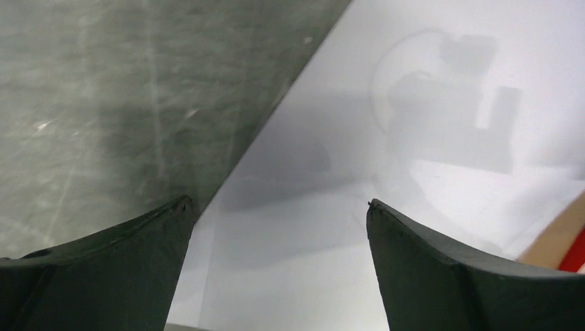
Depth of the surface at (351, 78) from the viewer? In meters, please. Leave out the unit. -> 0.151
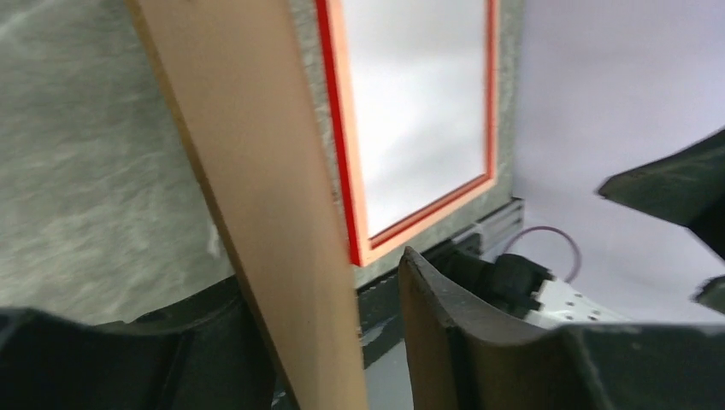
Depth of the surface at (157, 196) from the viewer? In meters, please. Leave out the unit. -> 0.277
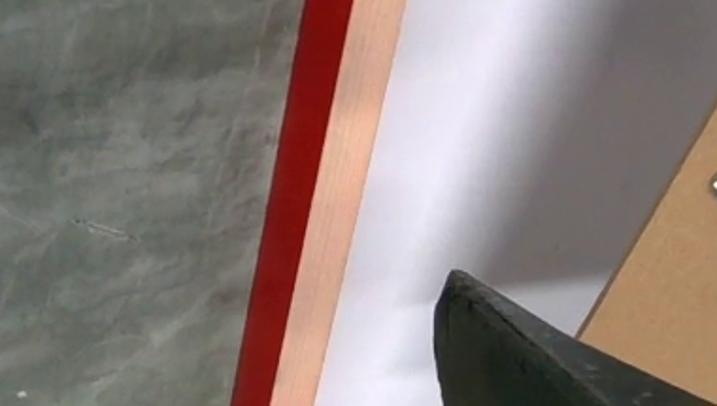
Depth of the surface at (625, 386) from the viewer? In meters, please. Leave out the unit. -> 0.098
